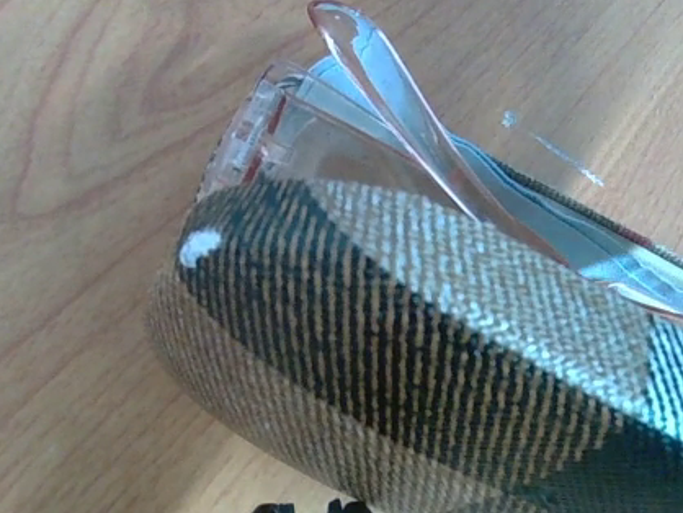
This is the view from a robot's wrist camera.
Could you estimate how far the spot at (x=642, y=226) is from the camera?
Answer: 17.4 cm.
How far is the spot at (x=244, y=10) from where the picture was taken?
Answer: 14.6 cm.
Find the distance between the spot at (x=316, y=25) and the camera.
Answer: 14.9 cm.
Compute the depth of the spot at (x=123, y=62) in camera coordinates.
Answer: 13.1 cm.
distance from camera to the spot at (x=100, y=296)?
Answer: 11.7 cm.
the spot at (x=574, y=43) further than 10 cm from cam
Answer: Yes.
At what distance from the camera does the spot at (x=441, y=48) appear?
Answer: 16.4 cm.
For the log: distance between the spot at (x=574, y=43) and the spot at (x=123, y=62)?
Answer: 12.0 cm.
